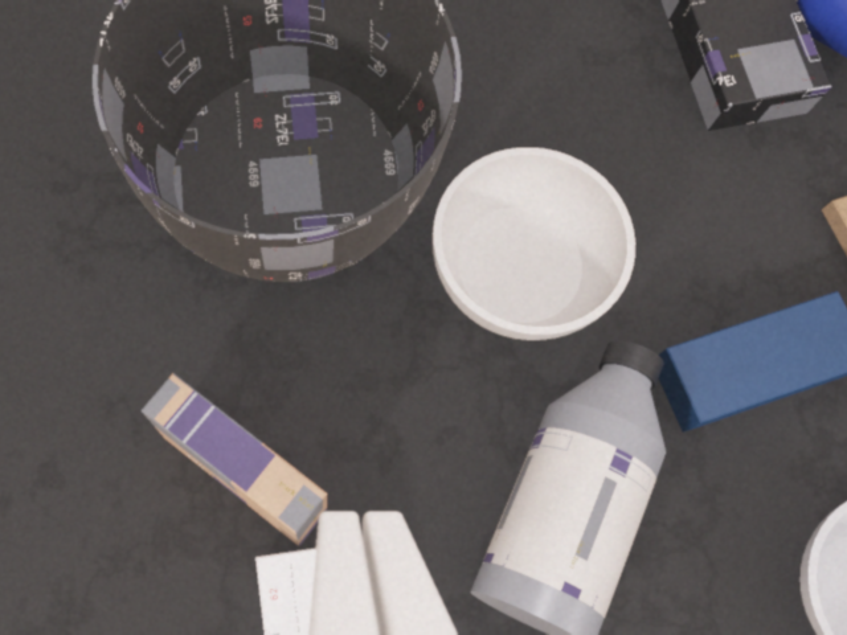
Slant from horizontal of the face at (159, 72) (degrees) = 78
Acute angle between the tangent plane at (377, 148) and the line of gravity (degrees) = 90
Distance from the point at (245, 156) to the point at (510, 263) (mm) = 167
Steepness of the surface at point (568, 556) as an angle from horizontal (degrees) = 1
